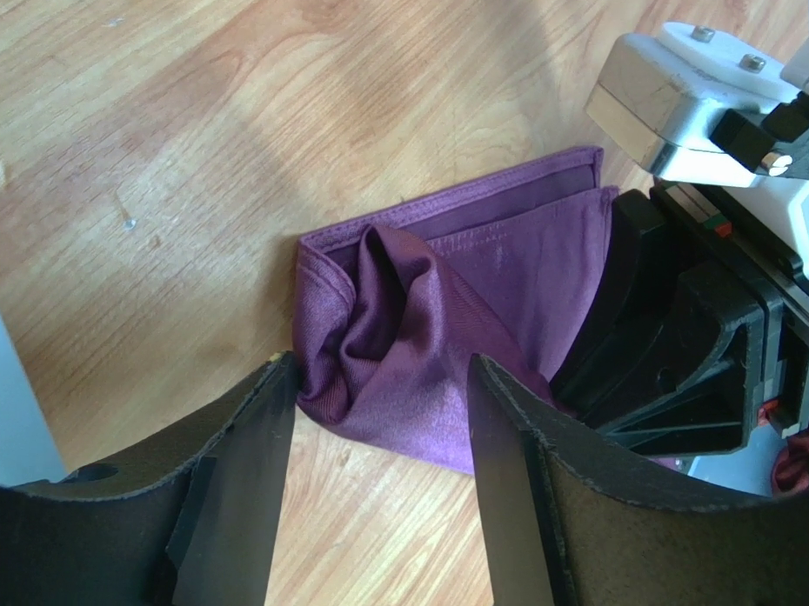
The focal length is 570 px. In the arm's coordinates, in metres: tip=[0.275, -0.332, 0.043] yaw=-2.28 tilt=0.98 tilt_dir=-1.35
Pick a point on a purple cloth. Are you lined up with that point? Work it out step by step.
Purple cloth: pixel (451, 276)
Where the gripper would land if lowered straight down: (316, 349)
Offset right in the picture ≈ 0.060 m
Offset up in the picture ≈ 0.018 m
Picture right, in the arm's axes = (cos(yaw), sin(yaw)) = (cos(-2.28), sin(-2.28)) = (-0.651, -0.759)
Picture up, in the arm's axes = (-sin(yaw), cos(yaw)) = (0.759, -0.651)
Move = offset right × picture right + offset up × picture up = 0.060 × (-0.651, -0.759) + 0.018 × (0.759, -0.651) = (-0.025, -0.057) m
Target = tip + move = (0.275, -0.332) + (-0.025, -0.057) = (0.250, -0.389) m
Distance to move = √((-0.025)² + (-0.057)²) = 0.062 m
Lined up (within 0.02 m)? 0.062 ≥ 0.02, so no
